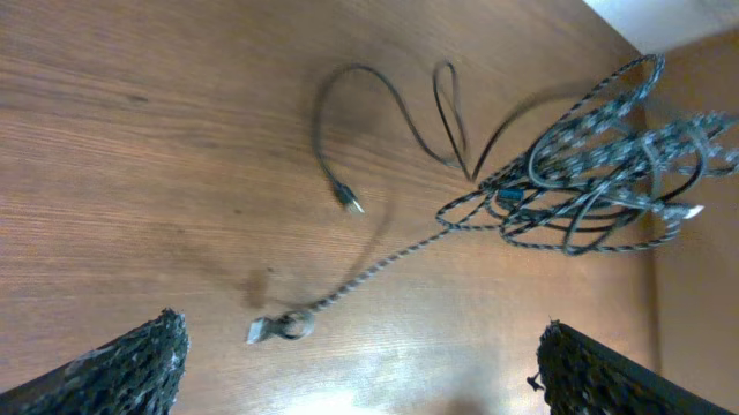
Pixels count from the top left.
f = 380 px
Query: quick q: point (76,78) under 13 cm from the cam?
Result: no
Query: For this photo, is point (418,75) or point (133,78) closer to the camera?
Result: point (133,78)
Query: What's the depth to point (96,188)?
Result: ~24.2 cm
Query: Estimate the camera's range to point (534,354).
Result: ~52.1 cm
